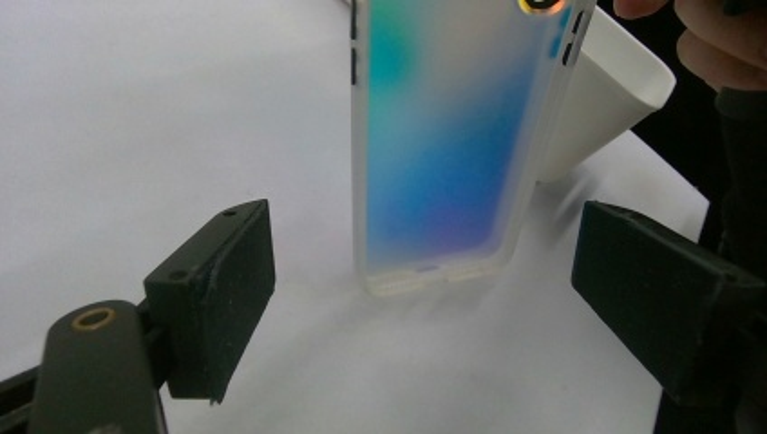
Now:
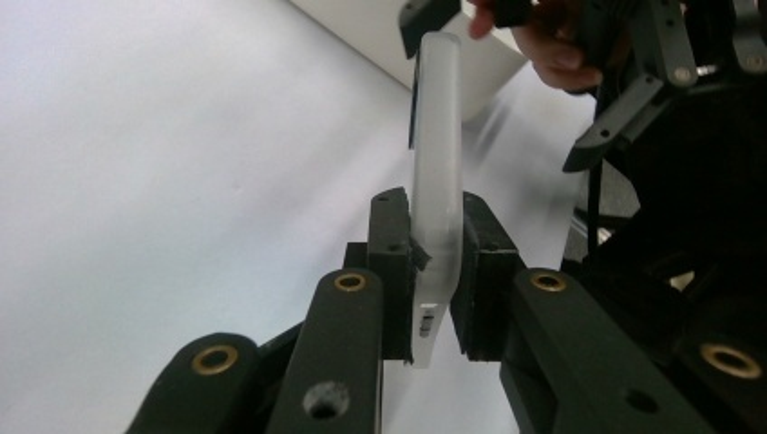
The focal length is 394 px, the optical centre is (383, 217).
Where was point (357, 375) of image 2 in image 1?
on the gripper
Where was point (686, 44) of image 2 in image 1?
moved
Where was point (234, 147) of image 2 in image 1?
[262, 149]
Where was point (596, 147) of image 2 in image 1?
moved
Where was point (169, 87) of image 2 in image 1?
[207, 71]
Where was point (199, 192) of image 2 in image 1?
[201, 190]
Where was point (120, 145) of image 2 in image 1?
[125, 116]
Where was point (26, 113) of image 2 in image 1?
[31, 58]
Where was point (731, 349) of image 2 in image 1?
on the gripper
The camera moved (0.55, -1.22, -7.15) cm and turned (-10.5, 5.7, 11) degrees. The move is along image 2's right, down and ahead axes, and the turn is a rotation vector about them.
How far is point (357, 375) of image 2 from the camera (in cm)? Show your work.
In image 1: it moves with the camera, so can't triangulate
Depth by eye ≈ 5.2 cm
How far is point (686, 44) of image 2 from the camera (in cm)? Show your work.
In image 1: it moved, so can't triangulate
Depth by eye ≈ 14.9 cm
